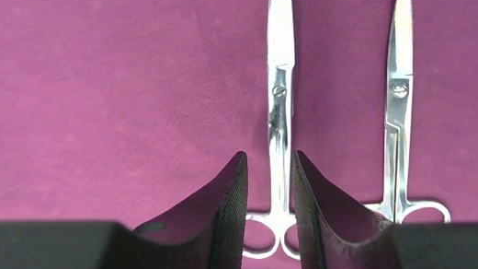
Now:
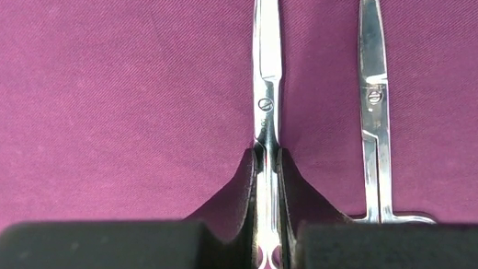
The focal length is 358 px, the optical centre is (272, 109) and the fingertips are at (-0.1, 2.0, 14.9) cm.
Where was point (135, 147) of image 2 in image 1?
[166, 137]
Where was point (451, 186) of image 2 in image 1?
[461, 173]
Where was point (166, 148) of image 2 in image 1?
[197, 138]
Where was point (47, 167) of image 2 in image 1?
[74, 156]
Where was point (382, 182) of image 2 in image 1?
[400, 171]
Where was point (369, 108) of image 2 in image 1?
[394, 101]
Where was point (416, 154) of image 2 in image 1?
[432, 143]
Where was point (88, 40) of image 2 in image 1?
[130, 33]
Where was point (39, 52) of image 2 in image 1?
[79, 44]
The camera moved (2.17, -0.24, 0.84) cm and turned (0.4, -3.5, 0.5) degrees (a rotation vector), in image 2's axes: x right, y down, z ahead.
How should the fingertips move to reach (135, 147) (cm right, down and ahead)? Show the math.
In image 1: (166, 137)
Lens distortion: small
Corrected for the turn = (166, 137) rotated by (-0.4, 3.5, -0.5) degrees = (190, 140)
Parallax in x = 190 - 135 = 55 px
Pixels from centre = 190 - 272 = -82 px
Depth = (focal length * move right - pixels from centre * move ahead) / parallax = (358 * 2.17 - (-82) * 0.84) / 55 = (776.86 - (-68.88)) / 55 = 845.74 / 55 = 15.4 cm
Right of the camera = (x - centre x) * depth / focal length = (135 - 272) * 15.4 / 358 = -5.9 cm
Down from the camera = (y - centre y) * depth / focal length = (147 - 109) * 15.4 / 358 = 1.6 cm
Offset = (right, down, depth) - fingertips = (-5.9, 1.6, 15.4) - (-0.1, 2.0, 14.9) = (-5.8, -0.4, 0.5) cm
Is that point where the fingertips would close? no
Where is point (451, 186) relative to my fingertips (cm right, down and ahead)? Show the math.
In image 1: (461, 173)
Lens distortion: small
Corrected for the turn = (461, 173) rotated by (-0.4, 3.5, -0.5) degrees = (491, 176)
Parallax in x = 491 - 451 = 40 px
Pixels from centre = 491 - 272 = 219 px
Depth = (focal length * move right - pixels from centre * move ahead) / parallax = (358 * 2.17 - 219 * 0.84) / 40 = (776.86 - 183.96) / 40 = 592.9 / 40 = 14.8 cm
Right of the camera = (x - centre x) * depth / focal length = (451 - 272) * 14.8 / 358 = 7.4 cm
Down from the camera = (y - centre y) * depth / focal length = (186 - 109) * 14.8 / 358 = 3.2 cm
Offset = (right, down, depth) - fingertips = (7.4, 3.2, 14.8) - (-0.1, 2.0, 14.9) = (7.5, 1.2, -0.1) cm
Is that point where the fingertips would close? no
